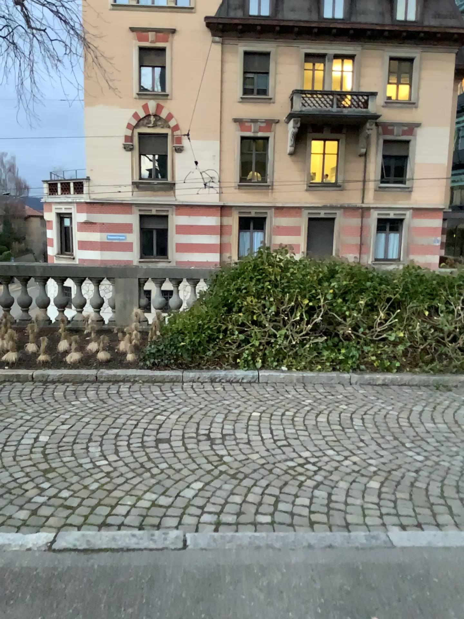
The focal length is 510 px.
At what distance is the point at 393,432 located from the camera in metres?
4.32

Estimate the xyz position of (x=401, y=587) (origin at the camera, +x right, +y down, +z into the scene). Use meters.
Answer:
(0.77, 1.28, 2.31)

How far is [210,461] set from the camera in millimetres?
3730

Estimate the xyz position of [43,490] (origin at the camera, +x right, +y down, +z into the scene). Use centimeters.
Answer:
(-118, 119, 322)

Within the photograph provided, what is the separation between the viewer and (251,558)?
248cm

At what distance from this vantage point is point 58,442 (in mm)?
3951

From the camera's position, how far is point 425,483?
3484 millimetres

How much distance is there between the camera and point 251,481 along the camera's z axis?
3.45 metres

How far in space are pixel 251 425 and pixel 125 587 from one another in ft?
7.54

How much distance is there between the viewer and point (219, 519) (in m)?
2.92

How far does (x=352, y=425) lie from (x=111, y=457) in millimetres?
2067

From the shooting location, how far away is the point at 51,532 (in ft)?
8.89

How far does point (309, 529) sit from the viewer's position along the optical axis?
9.25 ft

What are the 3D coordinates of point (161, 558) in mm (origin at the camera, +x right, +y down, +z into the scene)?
(-331, 1224, 2447)

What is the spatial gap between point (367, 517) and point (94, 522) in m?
1.59
